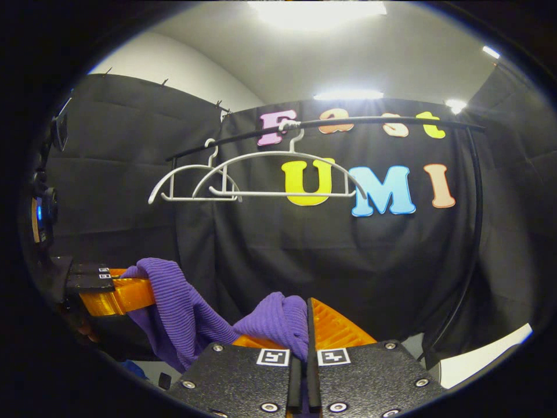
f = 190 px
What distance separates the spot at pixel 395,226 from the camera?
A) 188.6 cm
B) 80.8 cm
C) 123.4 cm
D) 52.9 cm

B

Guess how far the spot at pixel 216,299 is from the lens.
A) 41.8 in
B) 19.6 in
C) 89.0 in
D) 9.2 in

A

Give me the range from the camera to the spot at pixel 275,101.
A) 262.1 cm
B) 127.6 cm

A

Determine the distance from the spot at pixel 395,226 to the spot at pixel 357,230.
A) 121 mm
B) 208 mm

B

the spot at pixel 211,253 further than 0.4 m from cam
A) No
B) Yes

B

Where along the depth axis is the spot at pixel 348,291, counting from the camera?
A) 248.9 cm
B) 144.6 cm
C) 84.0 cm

C

